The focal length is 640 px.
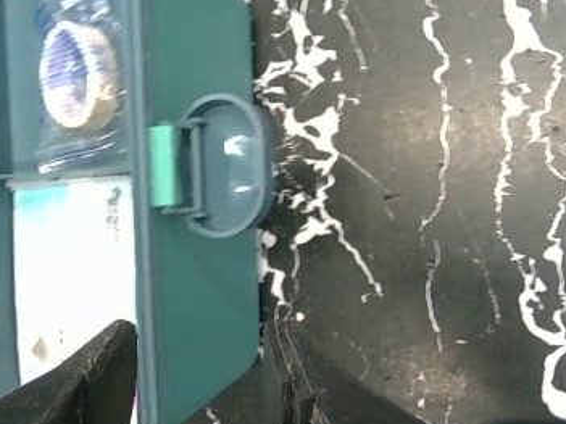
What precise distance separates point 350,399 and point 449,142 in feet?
0.760

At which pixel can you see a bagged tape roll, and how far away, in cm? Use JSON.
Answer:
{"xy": [74, 76], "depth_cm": 22.8}

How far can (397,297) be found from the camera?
31.3 cm

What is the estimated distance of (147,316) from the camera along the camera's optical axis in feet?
0.704

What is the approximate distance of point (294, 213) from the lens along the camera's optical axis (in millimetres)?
328

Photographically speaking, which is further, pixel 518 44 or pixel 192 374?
pixel 518 44

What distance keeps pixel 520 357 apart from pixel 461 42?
5.80 inches

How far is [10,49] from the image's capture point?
259 mm

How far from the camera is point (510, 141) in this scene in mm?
298

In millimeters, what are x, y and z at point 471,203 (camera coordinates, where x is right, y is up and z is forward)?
(87, 3, 303)

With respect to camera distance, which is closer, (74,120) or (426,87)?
(74,120)

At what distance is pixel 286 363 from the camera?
112 mm

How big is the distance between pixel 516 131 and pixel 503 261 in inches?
2.34

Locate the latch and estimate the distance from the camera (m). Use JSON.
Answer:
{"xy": [224, 165], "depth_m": 0.224}

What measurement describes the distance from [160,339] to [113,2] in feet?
0.408

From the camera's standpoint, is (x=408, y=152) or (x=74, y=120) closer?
(x=74, y=120)

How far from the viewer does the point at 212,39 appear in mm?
278

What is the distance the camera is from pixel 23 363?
0.249 m

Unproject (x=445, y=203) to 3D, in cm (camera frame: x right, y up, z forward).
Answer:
(7.6, 0.3, 30.7)
